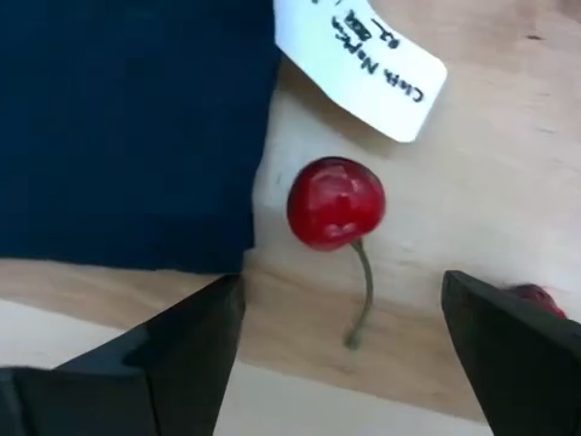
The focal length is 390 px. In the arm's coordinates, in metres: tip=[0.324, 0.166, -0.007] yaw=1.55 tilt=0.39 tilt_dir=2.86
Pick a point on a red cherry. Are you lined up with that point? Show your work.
Red cherry: pixel (334, 202)
Spot straight below the gripper: (338, 289)
Offset right in the image ≈ -0.003 m
Offset up in the image ≈ 0.024 m
Image right, in the arm's axes = (cos(yaw), sin(yaw)) = (cos(1.55), sin(1.55)) = (0.021, 1.000)
Image up, in the arm's axes = (-sin(yaw), cos(yaw)) = (-1.000, 0.021)
Move = offset right * image right + offset up * image up = -0.003 * (0.021, 1.000) + 0.024 * (-1.000, 0.021) = (-0.024, -0.002) m
New position = tip + move = (0.324, 0.166) + (-0.024, -0.002) = (0.300, 0.164) m
Length of the move = sqrt((-0.024)^2 + (-0.002)^2) = 0.024 m
Lined up (within 0.02 m)? 0.024 >= 0.02, so no
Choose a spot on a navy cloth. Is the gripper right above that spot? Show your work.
Navy cloth: pixel (81, 121)
Spot straight below the gripper: (338, 289)
Offset right in the image ≈ -0.063 m
Offset up in the image ≈ 0.043 m
Image right, in the arm's axes = (cos(yaw), sin(yaw)) = (cos(1.55), sin(1.55)) = (0.021, 1.000)
Image up, in the arm's axes = (-sin(yaw), cos(yaw)) = (-1.000, 0.021)
Move = offset right * image right + offset up * image up = -0.063 * (0.021, 1.000) + 0.043 * (-1.000, 0.021) = (-0.044, -0.062) m
New position = tip + move = (0.324, 0.166) + (-0.044, -0.062) = (0.280, 0.104) m
Length of the move = sqrt((-0.044)^2 + (-0.062)^2) = 0.076 m
Lined up (within 0.02 m)? 0.076 >= 0.02, so no
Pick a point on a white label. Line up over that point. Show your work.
White label: pixel (362, 63)
Spot straight below the gripper: (338, 289)
Offset right in the image ≈ 0.006 m
Offset up in the image ≈ 0.061 m
Image right, in the arm's axes = (cos(yaw), sin(yaw)) = (cos(1.55), sin(1.55)) = (0.021, 1.000)
Image up, in the arm's axes = (-sin(yaw), cos(yaw)) = (-1.000, 0.021)
Move = offset right * image right + offset up * image up = 0.006 * (0.021, 1.000) + 0.061 * (-1.000, 0.021) = (-0.061, 0.007) m
New position = tip + move = (0.324, 0.166) + (-0.061, 0.007) = (0.263, 0.173) m
Length of the move = sqrt((-0.061)^2 + 0.007^2) = 0.061 m
Lined up before moving (within 0.02 m)? 0.061 >= 0.02, so no
